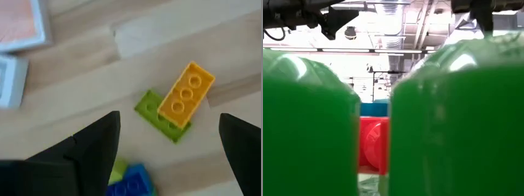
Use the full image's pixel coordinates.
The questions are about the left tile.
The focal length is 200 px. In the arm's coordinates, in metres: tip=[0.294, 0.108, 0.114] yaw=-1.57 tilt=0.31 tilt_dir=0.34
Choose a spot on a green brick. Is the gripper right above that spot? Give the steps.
Green brick: pixel (157, 115)
Spot straight below the gripper: (171, 97)
Error right in the picture ≈ -0.016 m
Error up in the picture ≈ -0.023 m
Picture right, in the arm's axes = (cos(yaw), sin(yaw)) = (cos(-1.57), sin(-1.57)) = (0.001, -1.000)
Picture up, in the arm's axes = (-sin(yaw), cos(yaw)) = (1.000, 0.001)
Move = error right · picture right + error up · picture up = -0.016 · (0.001, -1.000) + (-0.023) · (1.000, 0.001) = (-0.023, 0.016) m
Target = tip + move = (0.294, 0.108) + (-0.023, 0.016) = (0.271, 0.124) m
Length of the move = √((-0.023)² + 0.016²) = 0.028 m
Lined up (within 0.02 m)? 0.028 ≥ 0.02, so no
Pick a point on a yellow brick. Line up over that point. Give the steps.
Yellow brick: pixel (186, 94)
Spot straight below the gripper: (171, 97)
Error right in the picture ≈ 0.015 m
Error up in the picture ≈ 0.003 m
Picture right, in the arm's axes = (cos(yaw), sin(yaw)) = (cos(-1.57), sin(-1.57)) = (0.001, -1.000)
Picture up, in the arm's axes = (-sin(yaw), cos(yaw)) = (1.000, 0.001)
Move = error right · picture right + error up · picture up = 0.015 · (0.001, -1.000) + 0.003 · (1.000, 0.001) = (0.003, -0.015) m
Target = tip + move = (0.294, 0.108) + (0.003, -0.015) = (0.297, 0.093) m
Length of the move = √(0.003² + (-0.015)²) = 0.015 m
Lined up already (within 0.02 m)? 0.015 < 0.02, so yes
